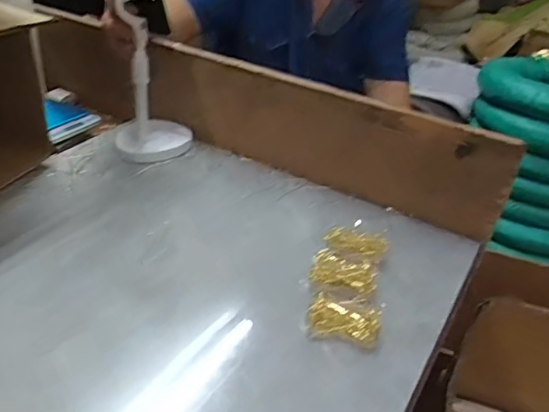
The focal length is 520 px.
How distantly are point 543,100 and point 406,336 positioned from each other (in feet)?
4.606

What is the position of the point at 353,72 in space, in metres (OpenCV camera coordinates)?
(0.196, -0.337, 1.333)

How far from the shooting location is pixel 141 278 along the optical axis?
585 millimetres

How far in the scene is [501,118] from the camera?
1816 millimetres

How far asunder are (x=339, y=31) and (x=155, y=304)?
967mm

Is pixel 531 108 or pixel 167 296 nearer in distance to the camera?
pixel 167 296

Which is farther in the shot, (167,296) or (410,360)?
(167,296)

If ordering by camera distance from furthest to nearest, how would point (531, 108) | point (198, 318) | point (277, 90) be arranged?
point (531, 108) → point (277, 90) → point (198, 318)

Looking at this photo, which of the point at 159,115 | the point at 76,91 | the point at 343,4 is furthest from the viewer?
the point at 343,4

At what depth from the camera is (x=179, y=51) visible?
820 mm

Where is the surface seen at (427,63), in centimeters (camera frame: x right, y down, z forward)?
(68.0, -63.8, 240.1)

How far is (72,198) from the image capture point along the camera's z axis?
0.692 meters

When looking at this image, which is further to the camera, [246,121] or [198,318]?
[246,121]

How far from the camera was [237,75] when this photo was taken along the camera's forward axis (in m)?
0.794

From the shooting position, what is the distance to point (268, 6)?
4.175ft

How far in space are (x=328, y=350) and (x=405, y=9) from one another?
105.1 centimetres

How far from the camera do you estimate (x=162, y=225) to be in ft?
2.208

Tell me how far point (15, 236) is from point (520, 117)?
1.598 meters

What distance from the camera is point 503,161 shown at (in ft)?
2.096

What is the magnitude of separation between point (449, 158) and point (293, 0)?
2.503 feet

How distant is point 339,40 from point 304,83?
614 millimetres

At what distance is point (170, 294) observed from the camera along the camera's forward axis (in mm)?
572

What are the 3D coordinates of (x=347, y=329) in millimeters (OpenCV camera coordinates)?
(73, 125, 528)
